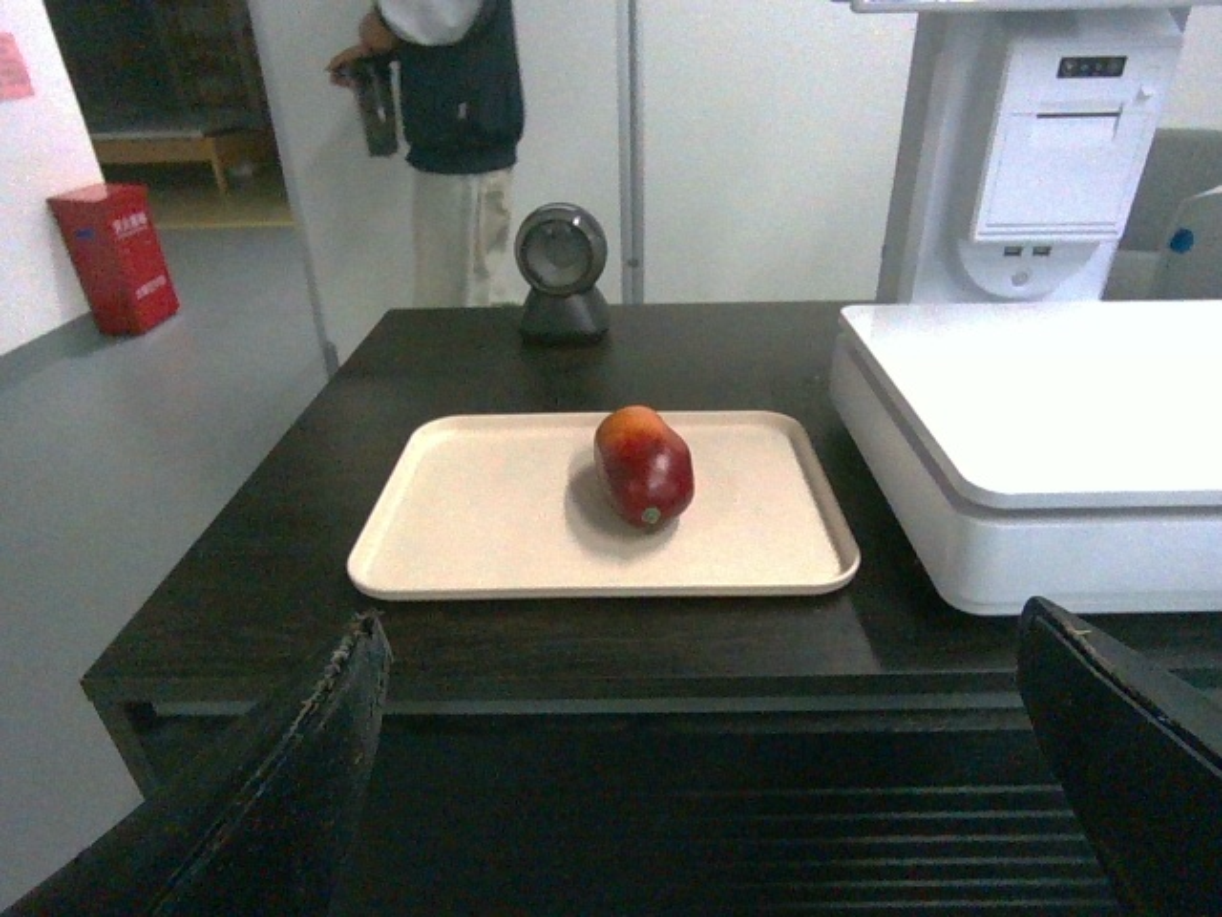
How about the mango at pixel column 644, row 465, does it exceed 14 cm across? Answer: No
